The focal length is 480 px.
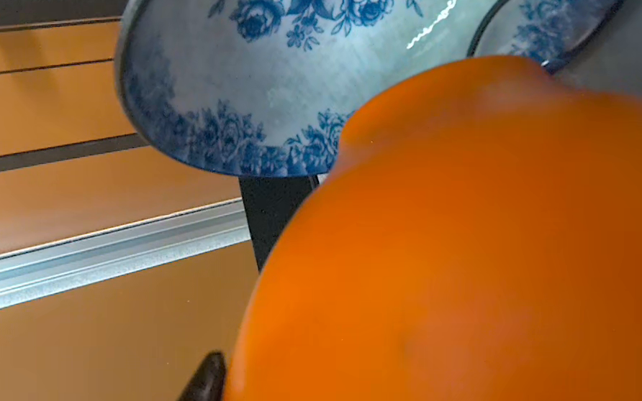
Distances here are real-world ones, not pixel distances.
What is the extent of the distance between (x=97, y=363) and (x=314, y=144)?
1.690ft

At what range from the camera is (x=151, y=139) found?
112mm

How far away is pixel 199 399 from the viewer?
0.281 feet

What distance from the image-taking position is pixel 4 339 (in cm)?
56.0

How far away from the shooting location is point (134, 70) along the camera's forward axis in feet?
0.309

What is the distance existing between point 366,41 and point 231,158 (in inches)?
2.28

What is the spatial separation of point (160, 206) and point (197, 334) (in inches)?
5.90

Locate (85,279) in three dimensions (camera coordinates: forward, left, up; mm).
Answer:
(590, 274, -81)

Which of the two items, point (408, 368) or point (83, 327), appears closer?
point (408, 368)

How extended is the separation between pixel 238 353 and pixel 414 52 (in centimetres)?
11.1

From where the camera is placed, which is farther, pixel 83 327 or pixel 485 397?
pixel 83 327

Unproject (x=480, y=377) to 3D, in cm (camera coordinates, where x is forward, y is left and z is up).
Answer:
(5.7, -1.7, -1.7)

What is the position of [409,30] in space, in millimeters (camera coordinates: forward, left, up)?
(153, -29, 53)

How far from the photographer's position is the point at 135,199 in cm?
52.8

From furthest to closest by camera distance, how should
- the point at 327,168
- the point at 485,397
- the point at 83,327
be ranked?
1. the point at 83,327
2. the point at 327,168
3. the point at 485,397

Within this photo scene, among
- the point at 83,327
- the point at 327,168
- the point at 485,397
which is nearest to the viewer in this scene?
the point at 485,397

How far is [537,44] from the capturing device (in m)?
0.129

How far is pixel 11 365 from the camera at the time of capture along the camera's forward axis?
556 mm

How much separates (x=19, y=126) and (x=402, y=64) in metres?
0.300

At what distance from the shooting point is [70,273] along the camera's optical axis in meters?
0.580

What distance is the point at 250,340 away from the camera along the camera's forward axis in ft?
0.256

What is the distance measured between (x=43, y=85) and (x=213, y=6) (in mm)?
233
